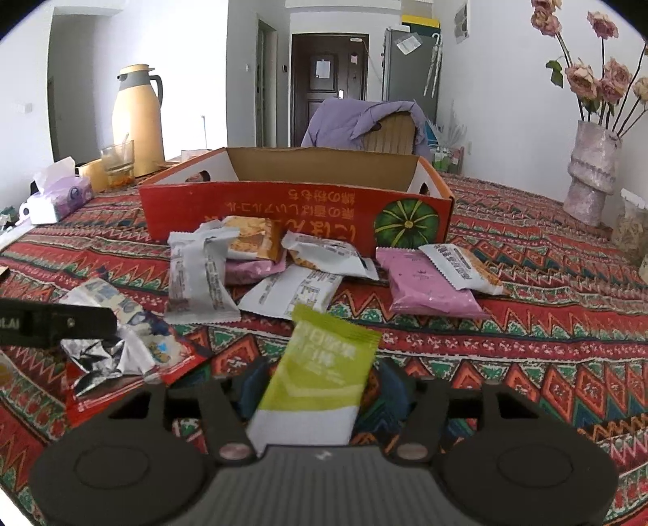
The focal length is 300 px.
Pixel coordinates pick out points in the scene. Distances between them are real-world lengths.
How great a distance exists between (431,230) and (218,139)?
2882mm

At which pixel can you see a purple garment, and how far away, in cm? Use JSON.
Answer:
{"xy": [364, 121], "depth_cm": 109.2}

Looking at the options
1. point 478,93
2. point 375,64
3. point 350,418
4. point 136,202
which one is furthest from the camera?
point 375,64

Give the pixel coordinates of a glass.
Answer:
[117,162]

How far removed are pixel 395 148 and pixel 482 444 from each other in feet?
4.153

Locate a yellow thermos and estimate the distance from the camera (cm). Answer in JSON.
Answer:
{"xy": [137, 121], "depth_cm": 55.3}

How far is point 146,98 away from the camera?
543 millimetres

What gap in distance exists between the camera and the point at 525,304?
23.4cm

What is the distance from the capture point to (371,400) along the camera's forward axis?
158mm

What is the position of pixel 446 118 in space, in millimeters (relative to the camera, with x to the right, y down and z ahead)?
(1057, -1514, 2150)

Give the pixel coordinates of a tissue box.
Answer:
(60, 198)

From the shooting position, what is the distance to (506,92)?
1028 millimetres

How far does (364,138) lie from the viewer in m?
1.134

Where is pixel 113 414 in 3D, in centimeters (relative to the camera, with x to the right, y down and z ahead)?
(-5.6, 3.2, 6.0)

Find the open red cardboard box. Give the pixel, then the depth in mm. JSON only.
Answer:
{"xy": [283, 210], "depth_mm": 270}

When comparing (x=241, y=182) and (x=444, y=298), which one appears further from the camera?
(x=241, y=182)

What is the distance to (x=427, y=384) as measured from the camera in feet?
0.294

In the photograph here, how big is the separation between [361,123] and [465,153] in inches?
41.41

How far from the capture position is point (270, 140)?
3.735 metres

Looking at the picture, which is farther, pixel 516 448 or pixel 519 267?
pixel 519 267

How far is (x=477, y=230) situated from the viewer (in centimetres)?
36.9

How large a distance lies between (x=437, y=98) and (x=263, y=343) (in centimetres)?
319.1
